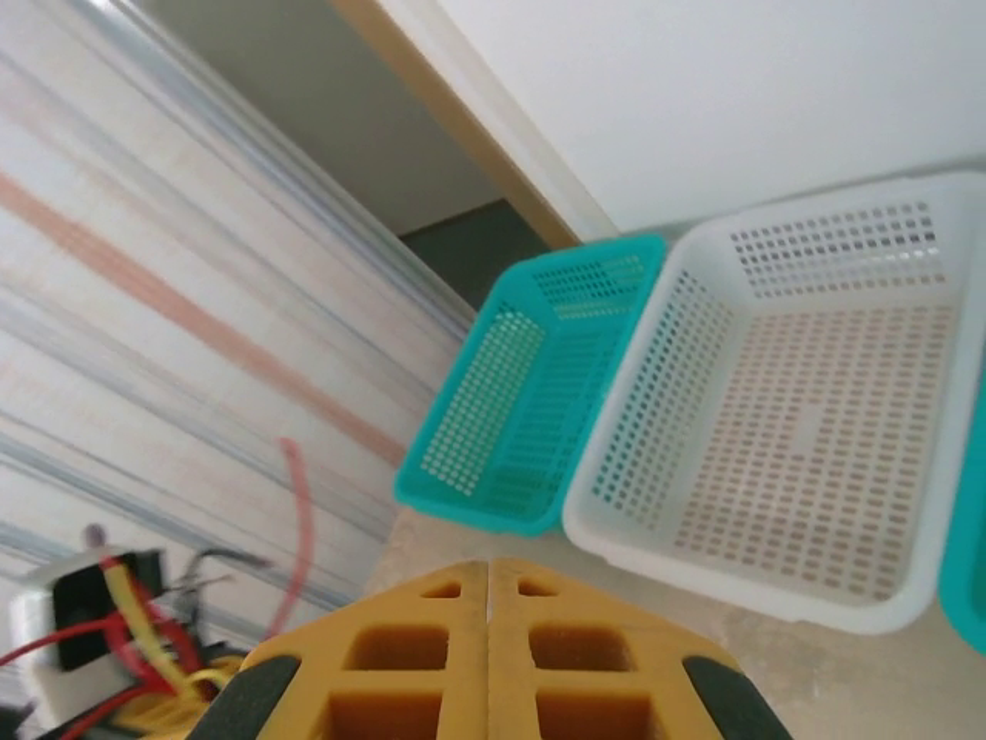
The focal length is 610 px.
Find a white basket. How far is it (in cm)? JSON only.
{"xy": [772, 463], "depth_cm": 51.9}
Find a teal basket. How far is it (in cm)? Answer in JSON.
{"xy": [490, 461], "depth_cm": 76.8}
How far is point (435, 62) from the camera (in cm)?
69.0
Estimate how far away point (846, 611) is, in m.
0.334
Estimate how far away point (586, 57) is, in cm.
60.3
